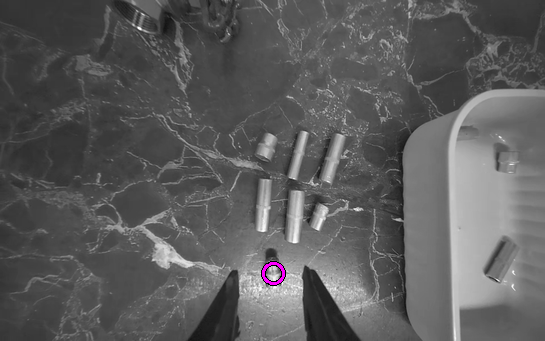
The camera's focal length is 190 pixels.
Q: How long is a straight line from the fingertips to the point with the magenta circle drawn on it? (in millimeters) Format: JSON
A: {"value_mm": 104}
